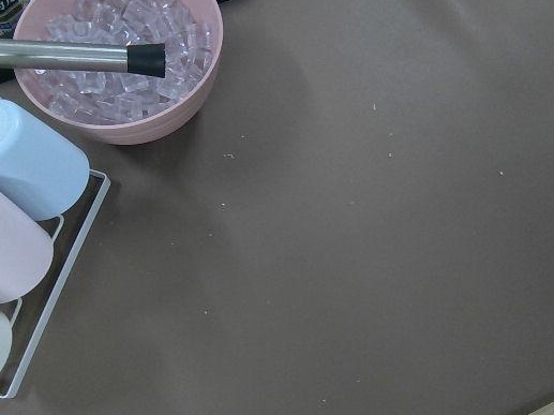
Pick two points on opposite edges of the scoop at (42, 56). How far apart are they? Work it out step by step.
Real span: about 2.3 cm
Edge pixels: (42, 68), (43, 41)
Apparent span = sqrt((43 - 42)^2 + (68 - 41)^2) = 27 px
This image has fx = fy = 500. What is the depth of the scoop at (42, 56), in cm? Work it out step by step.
Depth = focal length * real span / apparent span = 500 * 2.3 / 27 = 42.6 cm
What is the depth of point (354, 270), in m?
0.477
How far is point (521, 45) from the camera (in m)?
0.559
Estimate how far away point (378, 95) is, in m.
0.543
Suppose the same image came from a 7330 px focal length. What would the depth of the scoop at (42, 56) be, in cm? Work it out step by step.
Depth = focal length * real span / apparent span = 7330 * 2.3 / 27 = 624.4 cm
